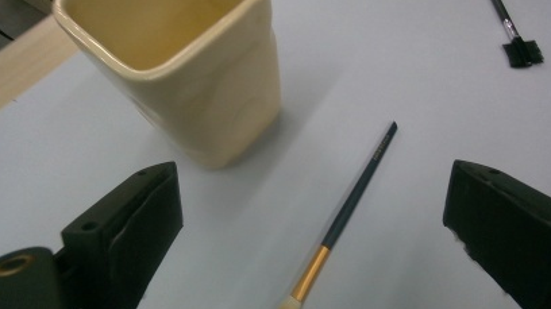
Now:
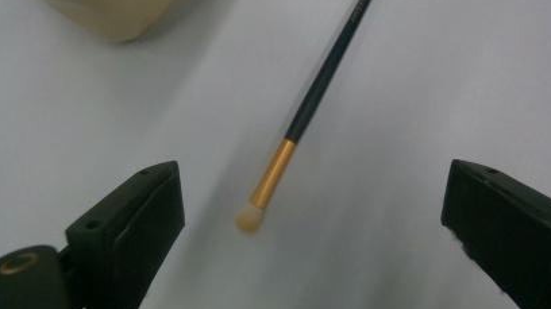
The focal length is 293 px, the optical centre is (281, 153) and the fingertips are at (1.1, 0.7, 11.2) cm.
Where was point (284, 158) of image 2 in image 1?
[320, 261]
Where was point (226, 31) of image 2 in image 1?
[282, 164]
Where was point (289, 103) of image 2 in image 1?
[326, 217]
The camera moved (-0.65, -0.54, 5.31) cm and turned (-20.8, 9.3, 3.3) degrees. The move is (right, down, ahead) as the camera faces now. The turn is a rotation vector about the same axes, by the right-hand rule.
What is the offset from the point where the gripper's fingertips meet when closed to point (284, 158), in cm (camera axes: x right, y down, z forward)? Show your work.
Match in image 1: (320, 261)
Lens distortion: small, but the point shifts too little to triangulate reliably
Estimated depth: about 14.7 cm
Right of the camera = (x - centre x) * depth / focal length = (284 - 281) * 14.7 / 293 = 0.2 cm
Down from the camera = (y - centre y) * depth / focal length = (158 - 153) * 14.7 / 293 = 0.3 cm
From the fingertips = (right, down, depth) - fingertips = (0.2, 0.3, 14.7) - (1.1, 0.7, 11.2) = (-0.9, -0.4, 3.5) cm
If I closed now, would that point be between the fingertips? no
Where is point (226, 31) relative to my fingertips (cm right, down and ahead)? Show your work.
Match in image 1: (282, 164)
Lens distortion: small
With the camera's turn undone = (282, 164) rotated by (20.8, -9.3, -3.3) degrees = (230, 55)
Disparity in y = 55 - 31 = 24 px
Pixels from centre = 55 - 153 = -98 px
Depth = (focal length * move down - pixels from centre * move ahead) / disparity = (293 * (-0.54) - (-98) * 5.31) / 24 = (-158.22 - (-520.38)) / 24 = 362.16 / 24 = 15.1 cm
Right of the camera = (x - centre x) * depth / focal length = (226 - 281) * 15.1 / 293 = -2.8 cm
Down from the camera = (y - centre y) * depth / focal length = (31 - 153) * 15.1 / 293 = -6.3 cm
From the fingertips = (right, down, depth) - fingertips = (-2.8, -6.3, 15.1) - (1.1, 0.7, 11.2) = (-3.9, -7.0, 3.9) cm
If I closed now, would that point be between the fingertips? no
